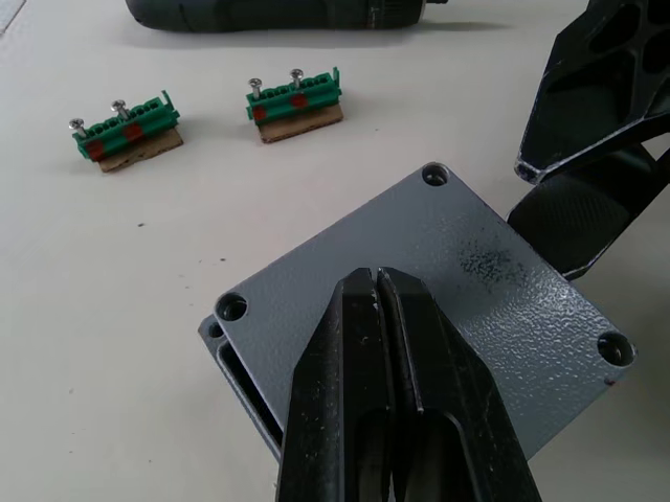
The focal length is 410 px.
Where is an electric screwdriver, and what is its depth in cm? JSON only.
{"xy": [161, 15], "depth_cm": 23.3}
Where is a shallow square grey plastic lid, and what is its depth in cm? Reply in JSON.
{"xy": [536, 332], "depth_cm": 9.8}
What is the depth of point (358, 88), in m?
0.224
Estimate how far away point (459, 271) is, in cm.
10.7
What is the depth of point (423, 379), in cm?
6.1
